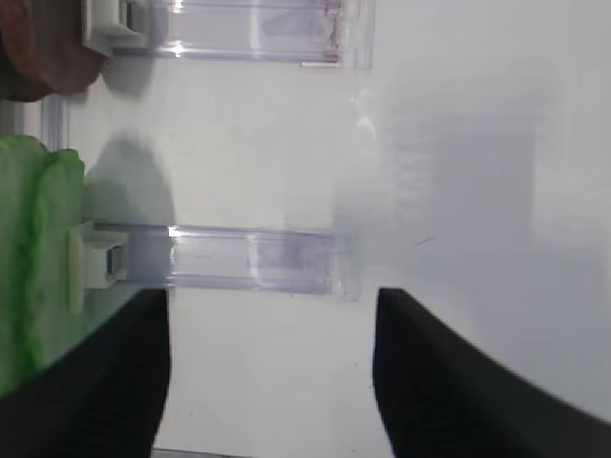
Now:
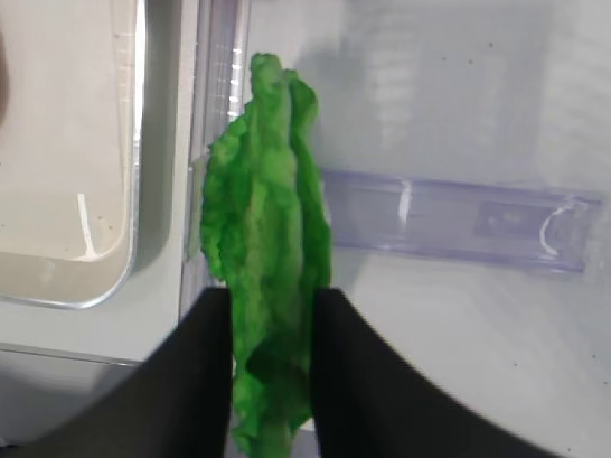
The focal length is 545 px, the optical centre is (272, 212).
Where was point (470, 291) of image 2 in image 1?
[250, 314]
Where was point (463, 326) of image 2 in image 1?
[249, 343]
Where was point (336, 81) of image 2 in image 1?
[132, 159]
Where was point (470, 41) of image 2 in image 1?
[222, 128]
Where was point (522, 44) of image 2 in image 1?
[257, 128]
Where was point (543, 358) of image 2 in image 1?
[314, 368]
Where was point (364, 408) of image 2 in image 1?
on the gripper
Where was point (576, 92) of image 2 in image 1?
[300, 159]
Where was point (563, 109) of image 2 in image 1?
[293, 172]
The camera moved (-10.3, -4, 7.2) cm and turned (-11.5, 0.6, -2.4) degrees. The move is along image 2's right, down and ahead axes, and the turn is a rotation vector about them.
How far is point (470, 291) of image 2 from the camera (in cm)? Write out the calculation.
Match in image 1: (250, 314)
Lens distortion: small
Without the rotation = (250, 314) rotated by (11.5, -0.6, 2.4) degrees = (243, 202)
Shift in x = 243 - 470 = -227 px
Pixels from centre = 243 - 272 = -29 px
Depth = (focal length * move right - pixels from centre * move ahead) / shift = (545 * (-10.3) - (-29) * 7.2) / (-227) = (-5613.5 - (-208.8)) / (-227) = -5404.7 / (-227) = 23.8 cm
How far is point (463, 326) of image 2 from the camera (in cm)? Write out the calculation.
Match in image 1: (249, 343)
Lens distortion: small
Without the rotation = (249, 343) rotated by (11.5, -0.6, 2.4) degrees = (241, 230)
Shift in x = 241 - 463 = -222 px
Pixels from centre = 241 - 272 = -31 px
Depth = (focal length * move right - pixels from centre * move ahead) / shift = (545 * (-10.3) - (-31) * 7.2) / (-222) = (-5613.5 - (-223.2)) / (-222) = -5390.3 / (-222) = 24.3 cm
